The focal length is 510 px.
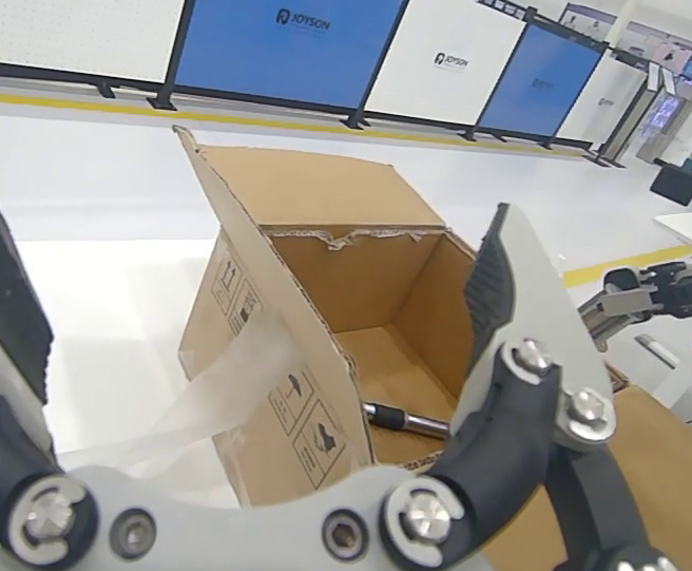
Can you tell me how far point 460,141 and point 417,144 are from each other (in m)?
0.710

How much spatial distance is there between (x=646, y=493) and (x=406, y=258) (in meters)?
0.304

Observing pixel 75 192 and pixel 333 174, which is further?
pixel 75 192

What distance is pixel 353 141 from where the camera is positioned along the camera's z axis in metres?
3.360

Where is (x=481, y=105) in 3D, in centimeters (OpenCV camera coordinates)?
(117.5, -154.3, 441.5)

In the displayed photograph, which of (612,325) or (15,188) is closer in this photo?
(612,325)

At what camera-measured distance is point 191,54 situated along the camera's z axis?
2.466m

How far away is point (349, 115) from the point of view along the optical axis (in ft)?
11.622

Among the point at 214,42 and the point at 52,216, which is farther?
the point at 214,42

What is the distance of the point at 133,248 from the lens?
60.0 cm

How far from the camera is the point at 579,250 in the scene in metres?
3.275

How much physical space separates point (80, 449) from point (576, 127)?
620.2cm

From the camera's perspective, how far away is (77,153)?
1844mm

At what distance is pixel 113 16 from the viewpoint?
2065 millimetres

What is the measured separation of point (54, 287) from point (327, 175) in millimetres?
328

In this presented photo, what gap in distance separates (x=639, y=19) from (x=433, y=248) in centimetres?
851.8

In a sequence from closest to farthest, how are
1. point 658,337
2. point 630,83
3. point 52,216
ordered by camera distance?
1. point 52,216
2. point 658,337
3. point 630,83

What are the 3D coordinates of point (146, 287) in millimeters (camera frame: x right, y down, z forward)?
(-226, 7, 561)

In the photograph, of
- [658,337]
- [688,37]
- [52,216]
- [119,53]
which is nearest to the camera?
[52,216]

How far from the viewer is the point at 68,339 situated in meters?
0.463

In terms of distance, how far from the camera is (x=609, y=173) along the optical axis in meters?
5.491

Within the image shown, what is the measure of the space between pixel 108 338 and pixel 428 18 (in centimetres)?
352.8

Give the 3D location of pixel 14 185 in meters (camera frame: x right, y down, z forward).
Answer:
(-1.132, -0.321, 1.530)
